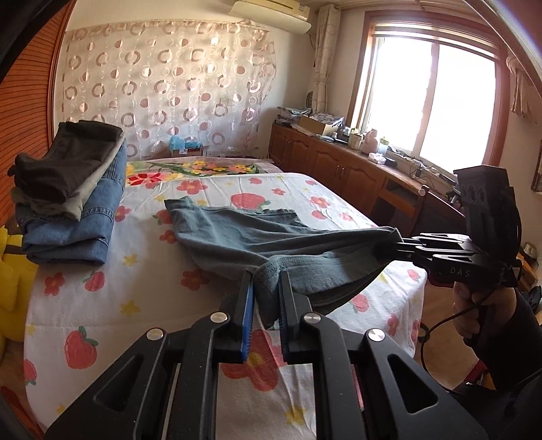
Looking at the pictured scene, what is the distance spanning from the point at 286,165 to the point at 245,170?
0.87 metres

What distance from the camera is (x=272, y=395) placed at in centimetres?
14.4

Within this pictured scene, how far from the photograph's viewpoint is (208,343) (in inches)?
2.45

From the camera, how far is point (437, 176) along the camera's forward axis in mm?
1155

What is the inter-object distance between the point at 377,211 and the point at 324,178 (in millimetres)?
558

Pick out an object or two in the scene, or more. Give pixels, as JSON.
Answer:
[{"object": "pants", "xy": [257, 237]}]

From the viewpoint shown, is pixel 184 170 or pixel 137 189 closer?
pixel 137 189

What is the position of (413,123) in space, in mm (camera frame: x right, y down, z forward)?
(1278, -918, 1320)

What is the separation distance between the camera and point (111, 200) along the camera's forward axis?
0.766ft

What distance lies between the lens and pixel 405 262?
349 millimetres

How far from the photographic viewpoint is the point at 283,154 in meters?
2.12

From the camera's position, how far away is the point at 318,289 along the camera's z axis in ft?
0.45

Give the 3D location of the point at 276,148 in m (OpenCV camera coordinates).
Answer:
(0.122, -0.874, 2.177)

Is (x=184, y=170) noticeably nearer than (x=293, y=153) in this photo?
Yes

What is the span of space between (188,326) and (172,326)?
0.65 inches

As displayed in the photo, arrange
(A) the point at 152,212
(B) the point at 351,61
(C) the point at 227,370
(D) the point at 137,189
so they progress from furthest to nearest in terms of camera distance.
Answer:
(B) the point at 351,61, (D) the point at 137,189, (A) the point at 152,212, (C) the point at 227,370

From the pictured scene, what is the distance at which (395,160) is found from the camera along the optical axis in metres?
1.46

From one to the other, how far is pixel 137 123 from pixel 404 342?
7.105 feet
